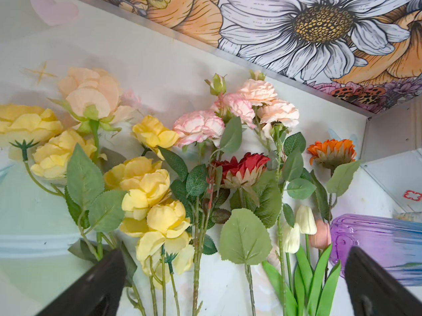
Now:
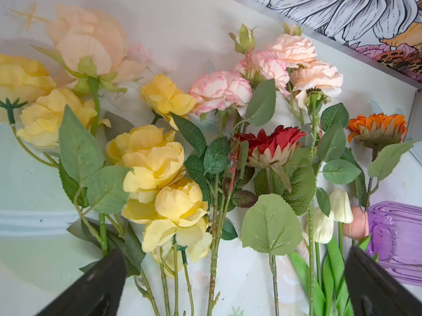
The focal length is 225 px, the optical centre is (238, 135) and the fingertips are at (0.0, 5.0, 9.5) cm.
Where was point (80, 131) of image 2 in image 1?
[87, 163]
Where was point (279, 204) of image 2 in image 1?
[250, 218]
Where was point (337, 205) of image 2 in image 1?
[302, 219]
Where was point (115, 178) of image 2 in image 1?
[114, 201]
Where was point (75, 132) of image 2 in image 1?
[82, 164]
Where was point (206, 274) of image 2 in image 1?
[190, 286]
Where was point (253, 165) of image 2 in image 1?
[228, 186]
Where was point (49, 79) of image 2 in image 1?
[58, 123]
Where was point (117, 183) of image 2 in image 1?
[115, 204]
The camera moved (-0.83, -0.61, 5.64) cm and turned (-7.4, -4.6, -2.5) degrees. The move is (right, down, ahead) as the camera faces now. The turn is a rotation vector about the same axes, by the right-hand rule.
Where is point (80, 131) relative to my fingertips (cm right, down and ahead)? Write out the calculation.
Match in image 1: (87, 163)
Lens distortion: small
Without the rotation = (87, 163) rotated by (7.4, 4.6, 2.5) degrees = (112, 127)
Shift in x = 112 - 80 = 32 px
Pixels from centre = 112 - 238 = -126 px
Depth = (focal length · move right - pixels from centre · move ahead) / shift = (225 · (-0.83) - (-126) · 5.64) / 32 = (-186.75 - (-710.64)) / 32 = 523.89 / 32 = 16.4 cm
Right of the camera = (x - centre x) · depth / focal length = (80 - 238) · 16.4 / 225 = -11.5 cm
Down from the camera = (y - centre y) · depth / focal length = (131 - 135) · 16.4 / 225 = -0.3 cm
From the fingertips = (right, down, depth) - fingertips = (-11.5, -0.3, 16.4) - (0.0, 5.0, 9.5) = (-11.5, -5.3, 6.9) cm
Between the fingers? no
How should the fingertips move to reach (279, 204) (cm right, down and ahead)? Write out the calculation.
Match in image 1: (250, 218)
Lens distortion: small, but non-square pixels can throw off triangulation
Depth ≈ 23.2 cm
Right of the camera ≈ 4.3 cm
Down from the camera ≈ 6.7 cm
From the fingertips = (right, down, depth) - fingertips = (4.3, 6.7, 23.2) - (0.0, 5.0, 9.5) = (4.3, 1.7, 13.7) cm
Between the fingers? no
